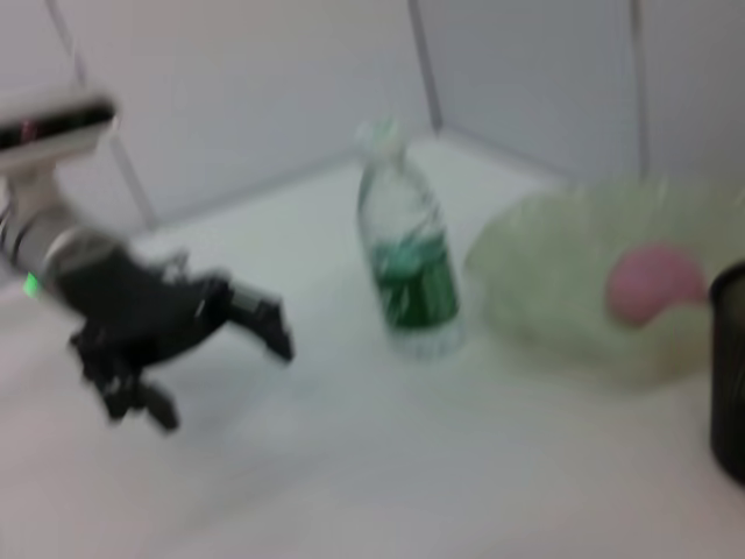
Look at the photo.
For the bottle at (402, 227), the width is 5.8 cm.
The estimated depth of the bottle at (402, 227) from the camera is 46.2 cm.
